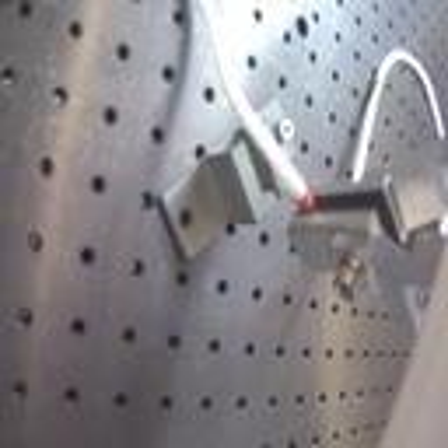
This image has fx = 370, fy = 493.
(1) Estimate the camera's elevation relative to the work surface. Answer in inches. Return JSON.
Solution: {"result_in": 6.3}
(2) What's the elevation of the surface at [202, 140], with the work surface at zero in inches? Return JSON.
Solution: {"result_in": 0.0}
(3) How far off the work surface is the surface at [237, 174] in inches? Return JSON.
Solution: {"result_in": 1.0}
